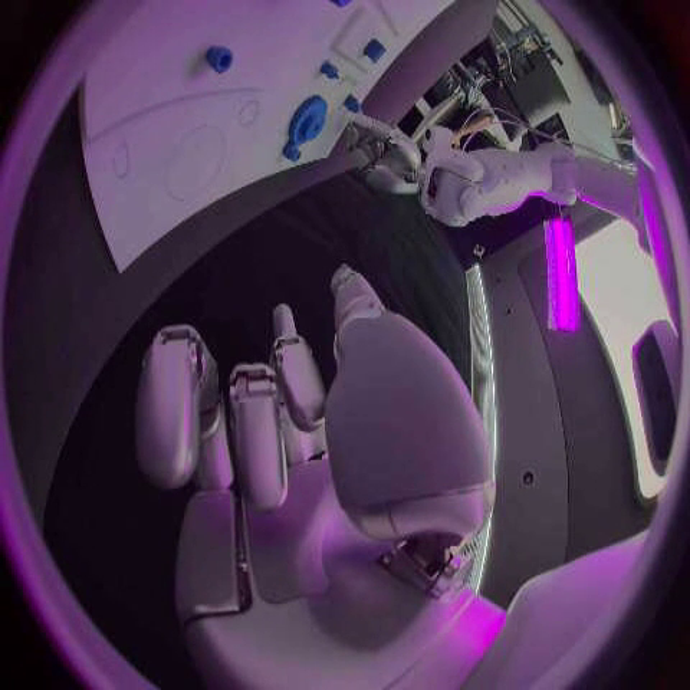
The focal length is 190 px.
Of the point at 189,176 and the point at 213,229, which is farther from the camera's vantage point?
the point at 213,229

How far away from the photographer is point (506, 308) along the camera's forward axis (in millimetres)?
1707

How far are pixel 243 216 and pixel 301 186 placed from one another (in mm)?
171

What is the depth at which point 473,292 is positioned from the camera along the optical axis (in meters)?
2.25

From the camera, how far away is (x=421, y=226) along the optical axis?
1697mm

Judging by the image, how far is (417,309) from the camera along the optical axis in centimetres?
125.9

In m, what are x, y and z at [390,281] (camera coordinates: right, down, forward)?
(0.302, -0.300, 1.107)

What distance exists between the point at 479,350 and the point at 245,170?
7.536 feet

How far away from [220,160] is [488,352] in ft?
7.61

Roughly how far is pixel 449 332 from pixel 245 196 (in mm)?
1717

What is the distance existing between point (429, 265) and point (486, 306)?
1129mm

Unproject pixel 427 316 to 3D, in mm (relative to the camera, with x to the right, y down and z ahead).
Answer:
(647, -162, 1337)

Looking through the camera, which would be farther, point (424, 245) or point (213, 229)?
point (424, 245)

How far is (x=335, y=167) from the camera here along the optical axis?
457 millimetres

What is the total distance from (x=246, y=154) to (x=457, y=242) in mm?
3007

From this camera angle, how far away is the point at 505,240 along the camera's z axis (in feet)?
6.55

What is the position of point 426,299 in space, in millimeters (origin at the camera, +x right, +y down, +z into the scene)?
(660, -272, 1380)

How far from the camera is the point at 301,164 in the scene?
0.30 m

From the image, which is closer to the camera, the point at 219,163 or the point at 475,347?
the point at 219,163

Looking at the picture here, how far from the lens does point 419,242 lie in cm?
153.7

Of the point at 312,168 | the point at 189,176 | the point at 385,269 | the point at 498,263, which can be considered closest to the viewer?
the point at 189,176

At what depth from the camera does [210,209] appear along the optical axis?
0.19 metres

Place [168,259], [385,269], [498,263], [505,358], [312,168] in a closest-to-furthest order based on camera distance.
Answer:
[168,259], [312,168], [385,269], [505,358], [498,263]
